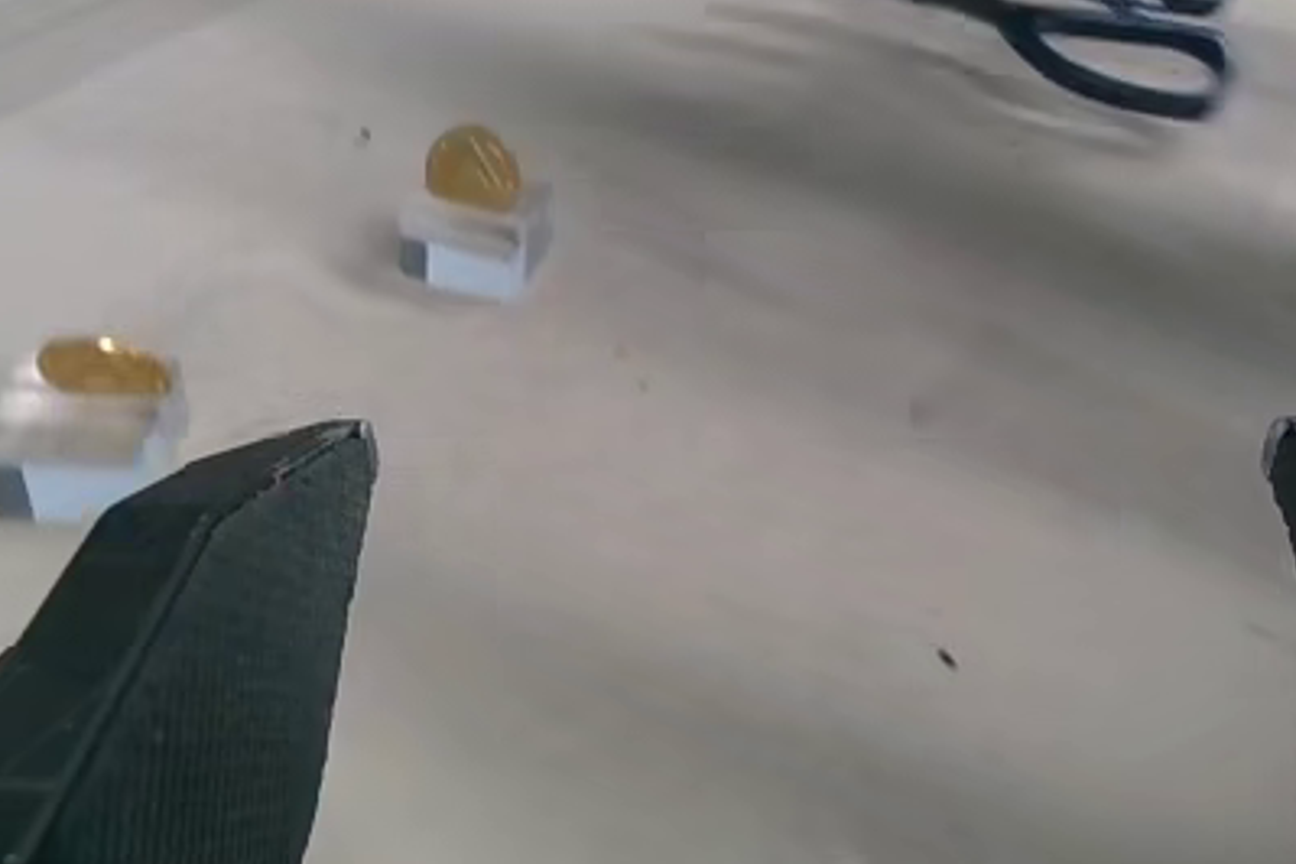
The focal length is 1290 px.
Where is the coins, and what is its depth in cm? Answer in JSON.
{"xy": [102, 368], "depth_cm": 23.5}
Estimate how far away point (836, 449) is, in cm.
27.5
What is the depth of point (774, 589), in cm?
24.1
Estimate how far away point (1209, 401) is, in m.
0.31
